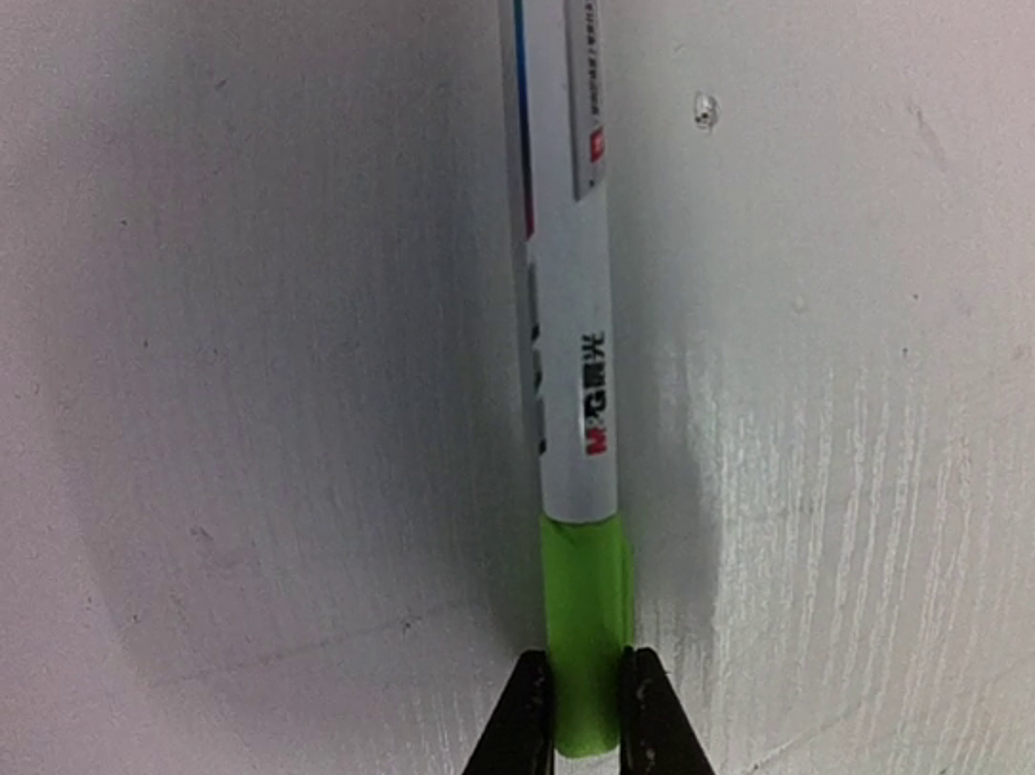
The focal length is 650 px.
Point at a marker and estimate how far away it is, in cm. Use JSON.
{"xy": [570, 386], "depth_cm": 8.1}
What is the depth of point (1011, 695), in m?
0.114
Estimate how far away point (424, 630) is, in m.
0.096
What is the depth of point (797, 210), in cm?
9.2
